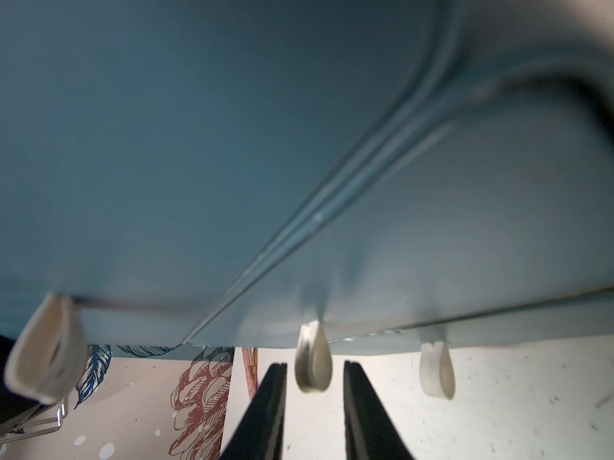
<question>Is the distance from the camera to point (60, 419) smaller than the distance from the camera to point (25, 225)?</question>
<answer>No.</answer>
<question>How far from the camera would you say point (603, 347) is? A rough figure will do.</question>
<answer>Depth: 109 mm.</answer>
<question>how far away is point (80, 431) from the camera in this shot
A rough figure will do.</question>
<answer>510 mm, roughly.</answer>
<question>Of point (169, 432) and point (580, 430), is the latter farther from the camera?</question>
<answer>No.</answer>
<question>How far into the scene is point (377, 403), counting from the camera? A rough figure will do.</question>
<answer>About 70 mm from the camera.</answer>
